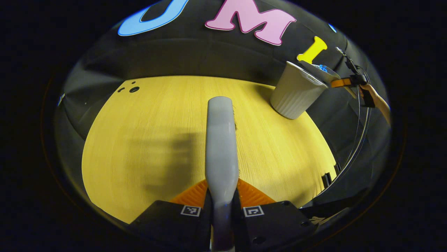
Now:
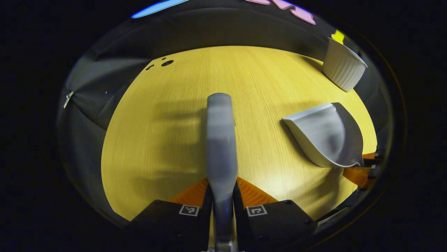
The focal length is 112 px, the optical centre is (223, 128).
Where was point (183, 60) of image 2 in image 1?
[145, 89]
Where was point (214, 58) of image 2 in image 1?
[168, 90]
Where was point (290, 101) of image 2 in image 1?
hidden
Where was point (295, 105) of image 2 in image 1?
hidden
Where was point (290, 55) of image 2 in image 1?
[240, 84]
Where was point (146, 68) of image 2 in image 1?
[117, 90]
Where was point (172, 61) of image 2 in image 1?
[138, 87]
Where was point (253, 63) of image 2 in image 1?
[195, 98]
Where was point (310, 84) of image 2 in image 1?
[244, 115]
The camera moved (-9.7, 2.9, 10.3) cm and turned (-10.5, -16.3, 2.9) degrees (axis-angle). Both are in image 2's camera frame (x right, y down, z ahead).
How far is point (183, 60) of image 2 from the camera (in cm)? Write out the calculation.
Match in image 1: (145, 89)
Lens distortion: too large to triangulate
Estimated depth ~ 33.7 cm
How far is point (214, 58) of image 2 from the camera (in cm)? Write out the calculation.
Match in image 1: (168, 90)
Lens distortion: too large to triangulate
Estimated depth ~ 32.4 cm
